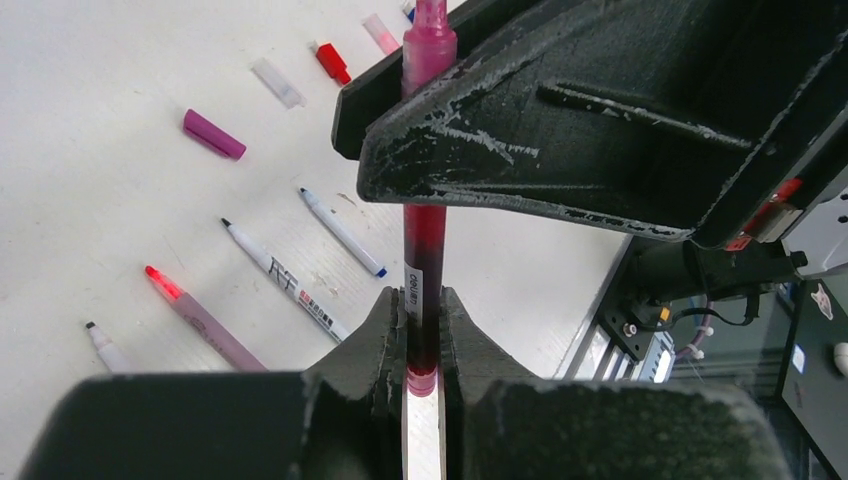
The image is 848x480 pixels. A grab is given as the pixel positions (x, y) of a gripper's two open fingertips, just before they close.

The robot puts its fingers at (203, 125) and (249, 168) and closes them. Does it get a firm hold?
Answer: No

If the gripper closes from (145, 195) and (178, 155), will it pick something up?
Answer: No

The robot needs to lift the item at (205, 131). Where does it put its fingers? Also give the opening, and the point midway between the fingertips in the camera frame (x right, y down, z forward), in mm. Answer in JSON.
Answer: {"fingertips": [[199, 156], [227, 121]], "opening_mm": 33, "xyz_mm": [-146, -71, 291]}

